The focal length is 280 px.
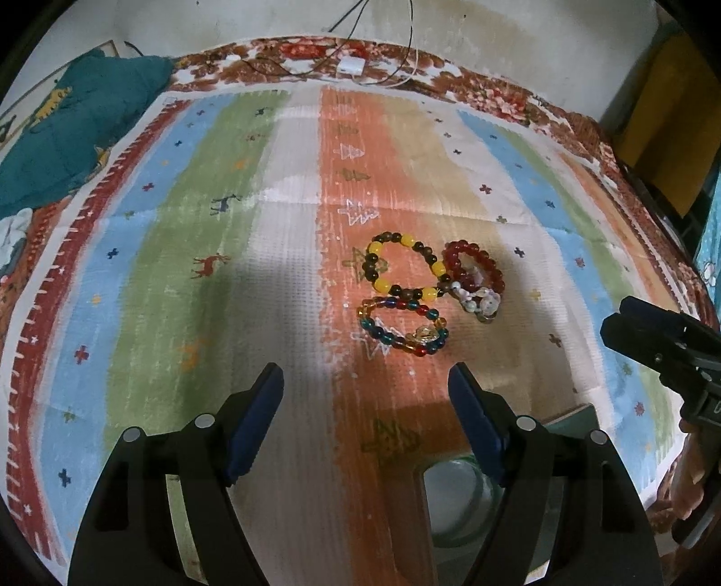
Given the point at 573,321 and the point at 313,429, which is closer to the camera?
the point at 313,429

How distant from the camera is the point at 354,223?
27.3 centimetres

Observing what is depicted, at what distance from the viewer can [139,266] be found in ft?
0.659

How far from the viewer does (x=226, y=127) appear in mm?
346

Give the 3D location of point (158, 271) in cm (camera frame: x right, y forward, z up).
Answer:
(-19.0, 20.3, 2.5)

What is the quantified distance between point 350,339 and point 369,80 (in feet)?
2.217

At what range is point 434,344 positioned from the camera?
0.714ft

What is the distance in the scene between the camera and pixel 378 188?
1.017 feet

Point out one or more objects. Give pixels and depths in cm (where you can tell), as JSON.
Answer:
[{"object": "teal cloth", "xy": [68, 131]}, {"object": "striped mat", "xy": [180, 253], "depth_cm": 21.7}, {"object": "green bangle", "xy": [451, 537]}, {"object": "metal box", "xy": [581, 417], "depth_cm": 13.3}]

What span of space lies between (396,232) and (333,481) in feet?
0.734

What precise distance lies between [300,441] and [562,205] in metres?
0.544

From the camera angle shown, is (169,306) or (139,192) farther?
(139,192)

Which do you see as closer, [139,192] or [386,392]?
[386,392]

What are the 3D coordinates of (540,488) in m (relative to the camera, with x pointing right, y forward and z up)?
(0.042, 0.044, -0.046)

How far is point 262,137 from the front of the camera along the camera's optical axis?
33.8 cm

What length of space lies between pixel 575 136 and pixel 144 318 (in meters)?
1.271

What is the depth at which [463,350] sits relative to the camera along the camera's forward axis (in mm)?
219

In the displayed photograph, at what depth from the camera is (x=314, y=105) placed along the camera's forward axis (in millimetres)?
412
